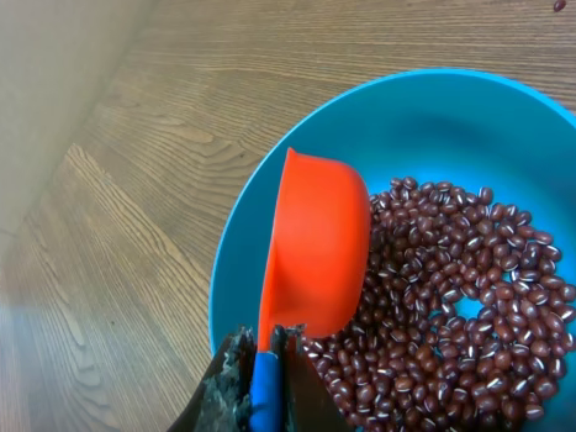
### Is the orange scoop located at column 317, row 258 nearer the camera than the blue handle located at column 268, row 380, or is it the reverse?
the blue handle

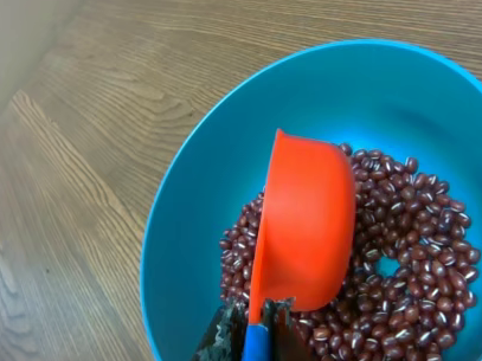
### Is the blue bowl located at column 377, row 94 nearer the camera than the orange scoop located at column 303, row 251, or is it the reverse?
the orange scoop

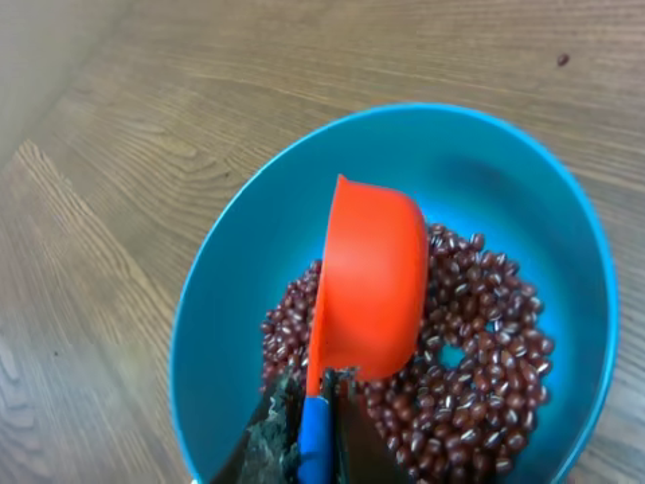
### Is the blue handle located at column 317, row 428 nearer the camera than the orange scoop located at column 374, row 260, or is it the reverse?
the blue handle

